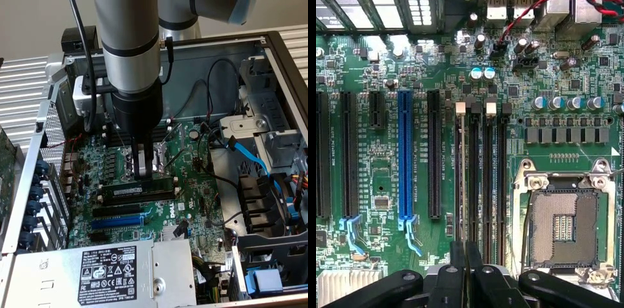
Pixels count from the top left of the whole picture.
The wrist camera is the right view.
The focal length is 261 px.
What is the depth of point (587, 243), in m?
0.192
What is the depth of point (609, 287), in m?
0.190
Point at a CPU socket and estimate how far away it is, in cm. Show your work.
Location: (563, 225)
Edge pixels: (512, 217), (615, 217)
Size in pixels = 615 - 512 = 103 px
Physical size ≈ 7.8 cm
Distance = focal length · physical size / size in pixels = 261 · 7.8 / 103 = 19.8 cm
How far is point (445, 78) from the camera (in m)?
0.189
